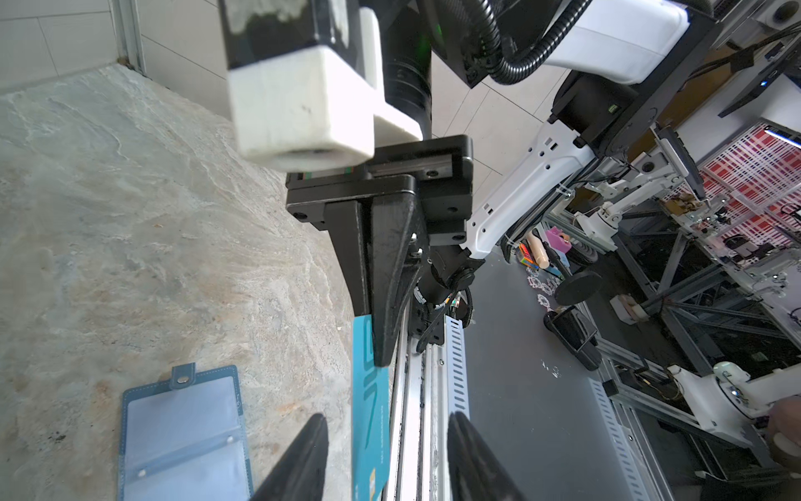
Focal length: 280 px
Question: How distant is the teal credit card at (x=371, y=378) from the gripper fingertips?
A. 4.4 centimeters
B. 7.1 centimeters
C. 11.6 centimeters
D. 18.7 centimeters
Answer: A

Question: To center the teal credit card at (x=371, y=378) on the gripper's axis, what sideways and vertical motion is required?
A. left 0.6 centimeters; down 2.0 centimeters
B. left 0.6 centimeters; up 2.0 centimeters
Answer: A

